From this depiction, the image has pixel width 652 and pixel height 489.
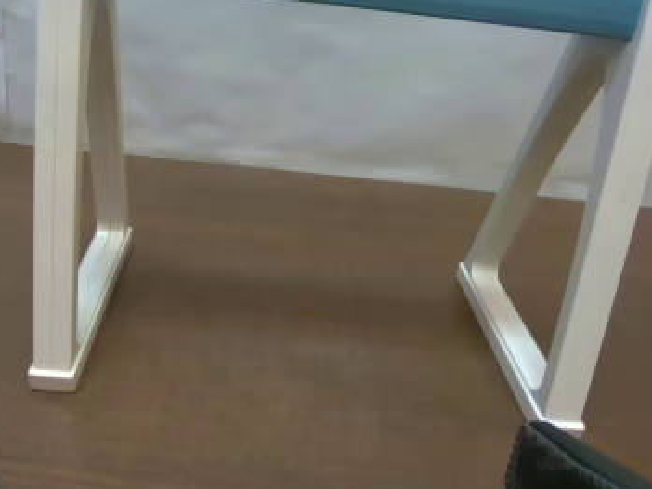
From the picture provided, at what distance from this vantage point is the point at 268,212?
0.54 meters

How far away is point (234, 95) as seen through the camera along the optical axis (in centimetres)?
58.9

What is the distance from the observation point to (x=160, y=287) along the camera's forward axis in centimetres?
41.8

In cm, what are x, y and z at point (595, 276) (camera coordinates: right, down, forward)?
(13.3, 1.6, 32.3)

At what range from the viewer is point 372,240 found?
0.53 m

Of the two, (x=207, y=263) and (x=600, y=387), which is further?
(x=207, y=263)

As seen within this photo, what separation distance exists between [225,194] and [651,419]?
0.37 m

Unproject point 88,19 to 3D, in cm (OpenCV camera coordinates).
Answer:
(-11.2, -10.6, 27.4)

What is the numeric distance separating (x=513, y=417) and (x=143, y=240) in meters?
0.29

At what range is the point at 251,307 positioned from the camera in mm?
417

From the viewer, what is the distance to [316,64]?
586 millimetres

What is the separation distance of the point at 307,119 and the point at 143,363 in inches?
13.19

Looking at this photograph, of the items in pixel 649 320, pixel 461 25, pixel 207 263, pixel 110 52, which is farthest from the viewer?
pixel 461 25

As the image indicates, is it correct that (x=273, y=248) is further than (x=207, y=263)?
Yes

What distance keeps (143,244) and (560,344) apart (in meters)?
0.30

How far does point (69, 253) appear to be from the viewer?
0.982ft

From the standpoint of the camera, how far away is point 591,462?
3.34 inches

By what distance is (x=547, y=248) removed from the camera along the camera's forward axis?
22.17 inches

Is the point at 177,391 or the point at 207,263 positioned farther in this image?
the point at 207,263

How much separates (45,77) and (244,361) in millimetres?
197

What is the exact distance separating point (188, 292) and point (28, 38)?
1.039 ft

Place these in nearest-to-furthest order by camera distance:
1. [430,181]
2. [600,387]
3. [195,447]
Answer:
1. [195,447]
2. [600,387]
3. [430,181]

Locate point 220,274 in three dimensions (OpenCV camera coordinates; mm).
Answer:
(-79, 22, 444)
